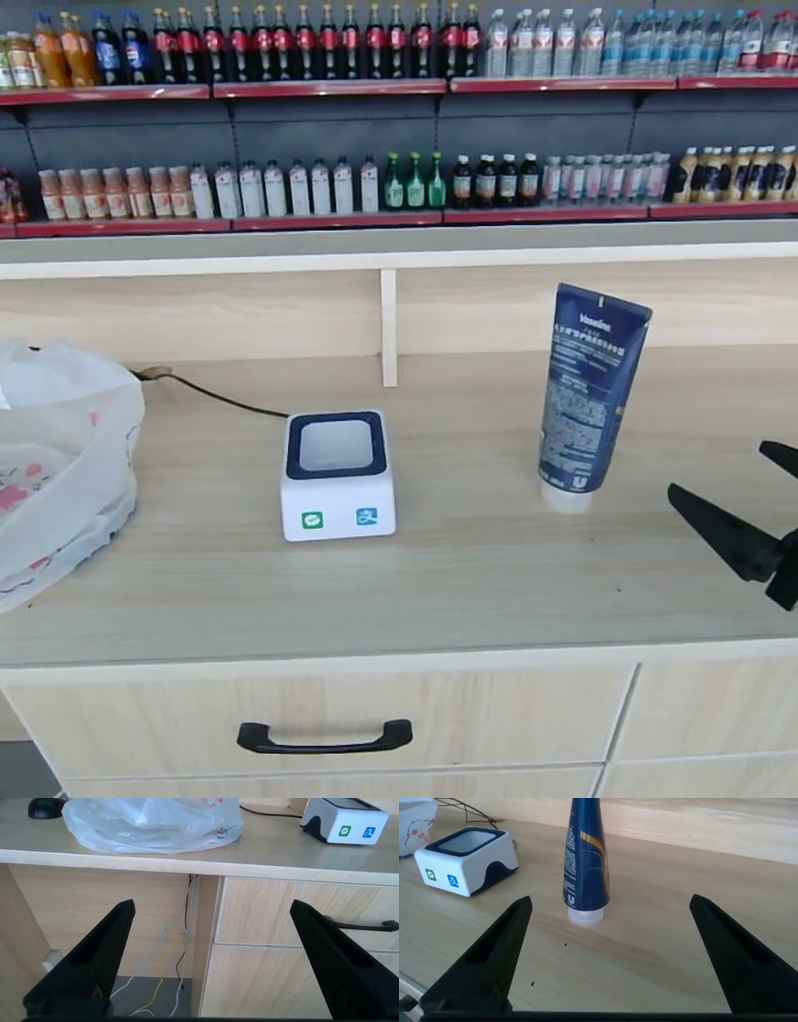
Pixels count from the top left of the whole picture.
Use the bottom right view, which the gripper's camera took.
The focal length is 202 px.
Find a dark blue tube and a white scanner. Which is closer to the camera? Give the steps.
Dark blue tube: pixel (584, 860), depth ≈ 19.9 cm
White scanner: pixel (464, 860), depth ≈ 27.4 cm
Comparison: 19.9 < 27.4
Closer to the camera: dark blue tube
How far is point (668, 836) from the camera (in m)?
0.501
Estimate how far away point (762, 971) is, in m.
0.072
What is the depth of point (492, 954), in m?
0.077
